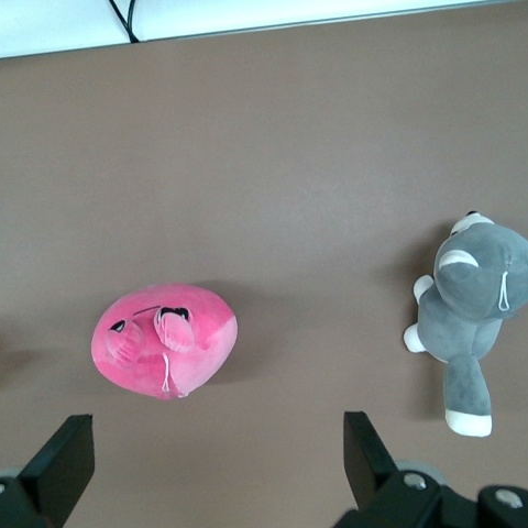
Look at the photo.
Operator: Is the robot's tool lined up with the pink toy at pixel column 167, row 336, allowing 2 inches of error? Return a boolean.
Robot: False
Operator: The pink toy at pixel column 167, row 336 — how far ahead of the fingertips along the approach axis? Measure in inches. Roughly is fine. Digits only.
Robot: 11
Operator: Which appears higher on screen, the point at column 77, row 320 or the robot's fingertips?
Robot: The point at column 77, row 320
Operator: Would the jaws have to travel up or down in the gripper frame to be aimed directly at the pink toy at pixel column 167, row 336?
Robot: down
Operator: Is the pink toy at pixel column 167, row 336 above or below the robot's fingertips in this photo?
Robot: Above
